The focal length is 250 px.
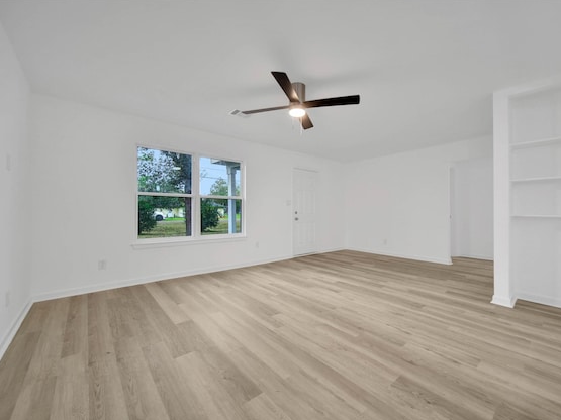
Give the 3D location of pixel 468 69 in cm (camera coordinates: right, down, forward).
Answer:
(186, -139, 236)

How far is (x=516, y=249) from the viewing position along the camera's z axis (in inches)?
114

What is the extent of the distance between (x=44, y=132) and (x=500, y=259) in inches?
223

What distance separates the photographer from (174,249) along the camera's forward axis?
13.4 feet

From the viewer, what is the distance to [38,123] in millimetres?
3136

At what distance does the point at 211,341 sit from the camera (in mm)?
2069

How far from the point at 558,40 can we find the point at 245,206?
4.40m

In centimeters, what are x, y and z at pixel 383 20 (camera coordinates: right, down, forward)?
(76, -139, 180)

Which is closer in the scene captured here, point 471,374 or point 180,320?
point 471,374

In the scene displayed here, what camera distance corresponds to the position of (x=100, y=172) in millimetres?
3505

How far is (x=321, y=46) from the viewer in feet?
6.85

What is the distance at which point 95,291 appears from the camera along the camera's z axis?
339 cm

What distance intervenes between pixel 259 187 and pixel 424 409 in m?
4.29

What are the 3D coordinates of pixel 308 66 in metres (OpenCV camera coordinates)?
(0.28, -1.37, 2.36)

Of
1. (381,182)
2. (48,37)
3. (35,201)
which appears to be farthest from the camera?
(381,182)

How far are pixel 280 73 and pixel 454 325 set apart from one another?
2781 mm

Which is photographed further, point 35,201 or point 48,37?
point 35,201

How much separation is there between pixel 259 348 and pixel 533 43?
339cm

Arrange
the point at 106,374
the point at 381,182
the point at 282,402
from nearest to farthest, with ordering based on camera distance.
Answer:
the point at 282,402 → the point at 106,374 → the point at 381,182

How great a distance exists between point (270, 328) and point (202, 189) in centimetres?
290

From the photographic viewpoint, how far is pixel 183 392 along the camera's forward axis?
1.50 metres

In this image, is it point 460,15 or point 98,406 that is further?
point 460,15

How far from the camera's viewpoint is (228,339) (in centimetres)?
210
